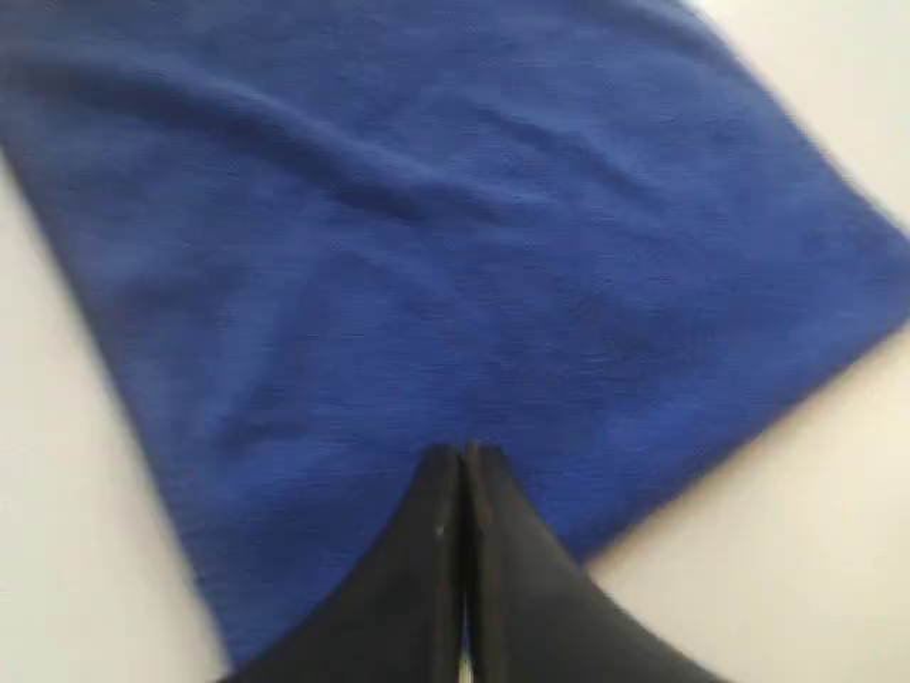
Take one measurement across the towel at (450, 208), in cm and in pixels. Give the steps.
Actual size ≈ 28.8 cm
Endpoints: (107, 362), (750, 74)
Apparent size = √((750 - 107)² + (362 - 74)²) = 705 px
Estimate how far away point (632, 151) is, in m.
0.285
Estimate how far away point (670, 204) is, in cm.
27.9
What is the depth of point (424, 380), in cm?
23.6
